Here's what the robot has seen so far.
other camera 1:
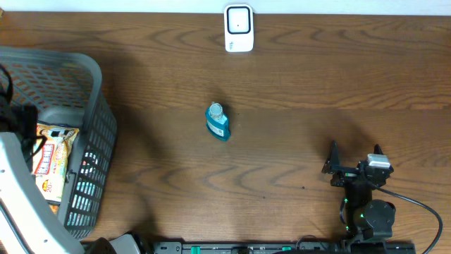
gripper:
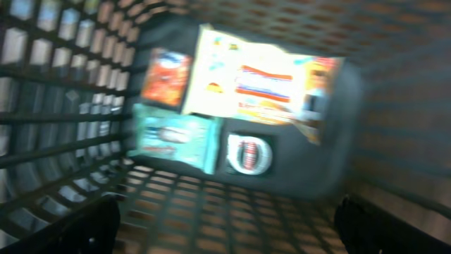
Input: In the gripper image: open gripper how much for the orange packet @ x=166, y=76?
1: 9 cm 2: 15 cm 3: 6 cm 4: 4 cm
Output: 3
